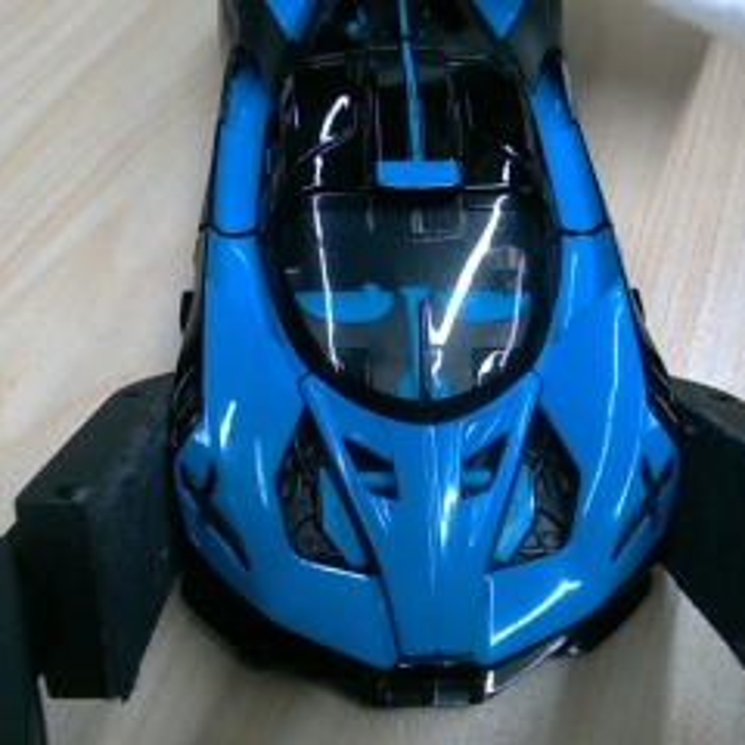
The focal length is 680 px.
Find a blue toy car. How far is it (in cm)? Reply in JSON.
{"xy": [423, 420], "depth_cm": 7.8}
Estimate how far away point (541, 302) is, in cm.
8.5
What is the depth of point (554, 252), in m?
0.09
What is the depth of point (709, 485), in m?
0.08
